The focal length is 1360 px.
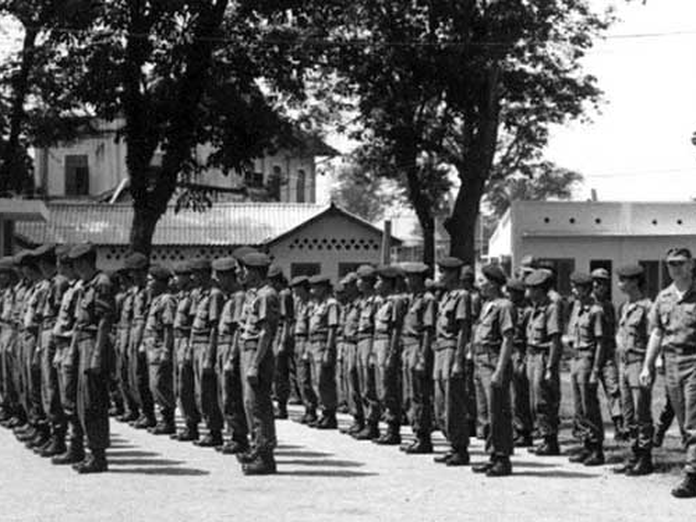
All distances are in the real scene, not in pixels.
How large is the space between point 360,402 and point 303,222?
28.8m

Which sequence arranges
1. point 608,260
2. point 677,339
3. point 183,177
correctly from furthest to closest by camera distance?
point 608,260 → point 183,177 → point 677,339

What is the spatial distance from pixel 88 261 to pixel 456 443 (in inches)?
149

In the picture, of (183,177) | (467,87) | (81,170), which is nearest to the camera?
(467,87)

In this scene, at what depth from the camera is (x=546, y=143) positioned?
37745mm

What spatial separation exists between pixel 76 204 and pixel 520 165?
1542 cm

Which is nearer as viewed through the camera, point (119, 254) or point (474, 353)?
point (474, 353)

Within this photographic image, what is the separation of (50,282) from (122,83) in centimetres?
1599

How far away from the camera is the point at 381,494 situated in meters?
10.8

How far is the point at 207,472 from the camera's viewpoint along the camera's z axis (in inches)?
475

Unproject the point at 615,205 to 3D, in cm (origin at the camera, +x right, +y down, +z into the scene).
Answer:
(967, -199, 4916)

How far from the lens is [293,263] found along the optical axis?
4465cm

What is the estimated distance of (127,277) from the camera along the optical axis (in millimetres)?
17757

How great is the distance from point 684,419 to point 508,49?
1931cm

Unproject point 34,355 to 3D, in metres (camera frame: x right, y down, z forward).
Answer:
(-3.14, 0.94, 13.71)

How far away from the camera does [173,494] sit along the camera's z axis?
35.0ft

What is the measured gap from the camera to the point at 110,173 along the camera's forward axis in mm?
62174

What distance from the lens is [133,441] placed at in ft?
47.8

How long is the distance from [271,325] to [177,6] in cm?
1693

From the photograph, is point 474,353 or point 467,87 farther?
point 467,87

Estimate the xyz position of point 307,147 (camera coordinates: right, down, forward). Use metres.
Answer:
(-1.02, -2.88, 34.61)

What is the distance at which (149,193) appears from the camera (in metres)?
28.9

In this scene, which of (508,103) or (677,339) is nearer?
(677,339)
